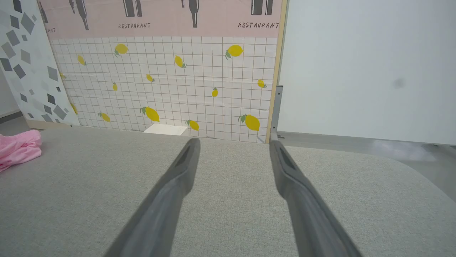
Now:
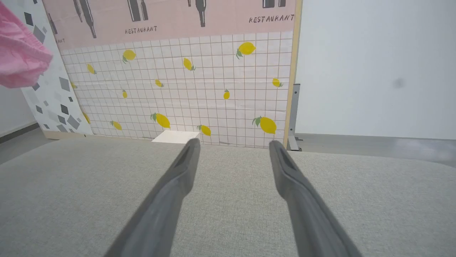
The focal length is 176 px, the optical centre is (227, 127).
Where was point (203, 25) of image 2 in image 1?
[195, 26]
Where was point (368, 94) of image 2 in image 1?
[342, 98]
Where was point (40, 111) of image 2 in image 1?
[25, 100]
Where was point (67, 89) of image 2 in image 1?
[55, 79]
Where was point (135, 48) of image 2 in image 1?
[127, 43]
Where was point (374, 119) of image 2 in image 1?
[347, 121]
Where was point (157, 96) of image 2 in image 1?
[147, 90]
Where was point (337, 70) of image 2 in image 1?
[316, 75]
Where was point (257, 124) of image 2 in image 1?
[242, 121]
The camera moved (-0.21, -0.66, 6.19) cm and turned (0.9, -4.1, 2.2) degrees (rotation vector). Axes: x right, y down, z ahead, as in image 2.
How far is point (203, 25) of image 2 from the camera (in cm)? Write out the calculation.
In image 1: (195, 26)
Lens distortion: small
With the camera's turn undone = (195, 26) rotated by (-0.9, 4.1, -2.2) degrees = (204, 32)
Disparity in y = 32 - 25 = 7 px, too small to triangulate
Estimated depth: about 74.7 cm
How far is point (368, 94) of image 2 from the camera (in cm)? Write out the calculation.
In image 1: (342, 98)
Lens distortion: small
With the camera's turn undone = (342, 98) rotated by (-0.9, 4.1, -2.2) degrees = (359, 95)
Disparity in x = 359 - 368 = -9 px, too small to triangulate
Estimated depth: about 85.3 cm
